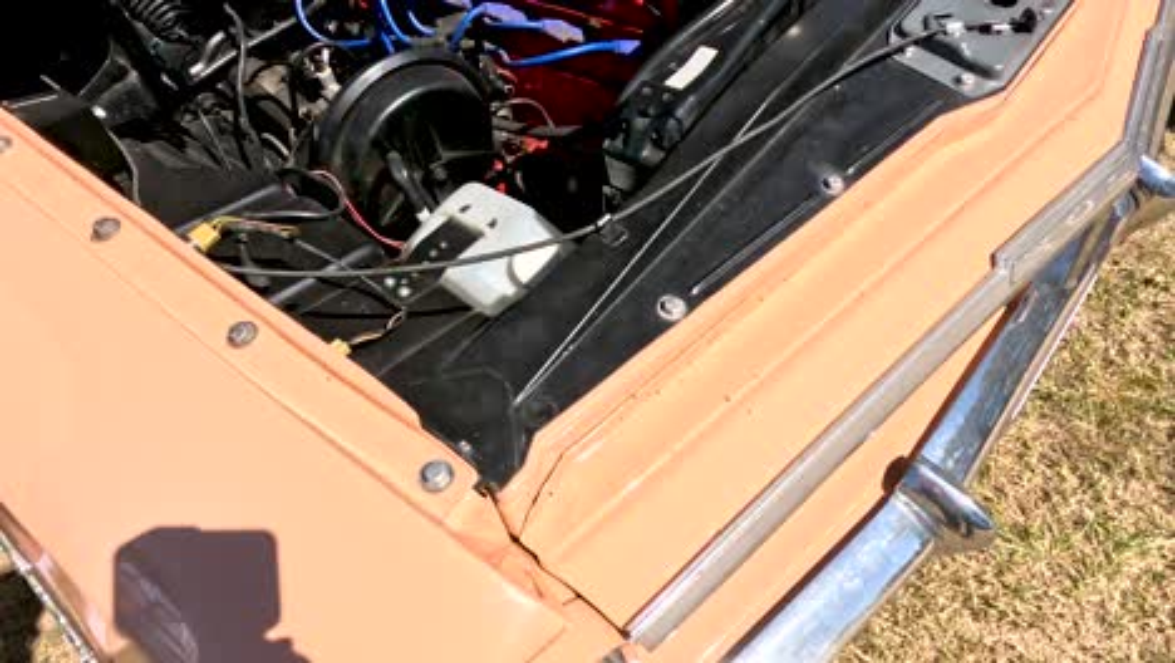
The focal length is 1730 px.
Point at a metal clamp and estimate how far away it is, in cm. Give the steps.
Position in the image: (945, 508)
Endpoints: (907, 470), (987, 546)
Size in pixels = √((987 - 907)² + (546 - 470)²) = 110 px
Physical size ≈ 9.7 cm
Distance = focal length · physical size / size in pixels = 1730 · 9.7 / 110 = 152.6 cm
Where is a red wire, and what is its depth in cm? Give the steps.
Position in the image: (357, 214)
Endpoints: (320, 172), (397, 249)
Size in pixels = √((397 - 320)² + (249 - 172)²) = 109 px
Physical size ≈ 10.9 cm
Distance = focal length · physical size / size in pixels = 1730 · 10.9 / 109 = 173.0 cm
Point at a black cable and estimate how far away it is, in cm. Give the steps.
Position in the image: (631, 207)
Endpoints: (234, 272), (942, 31)
Size in pixels = √((942 - 234)² + (272 - 31)²) = 748 px
Physical size ≈ 68.3 cm
Distance = focal length · physical size / size in pixels = 1730 · 68.3 / 748 = 158.0 cm
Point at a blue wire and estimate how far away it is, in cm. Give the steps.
Position in the image: (571, 53)
Endpoints: (505, 61), (631, 43)
Size in pixels = √((631 - 505)² + (61 - 43)²) = 127 px
Physical size ≈ 13.7 cm
Distance = focal length · physical size / size in pixels = 1730 · 13.7 / 127 = 186.6 cm
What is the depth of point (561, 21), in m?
1.933
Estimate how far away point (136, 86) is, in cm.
188.4
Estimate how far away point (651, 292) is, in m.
1.432
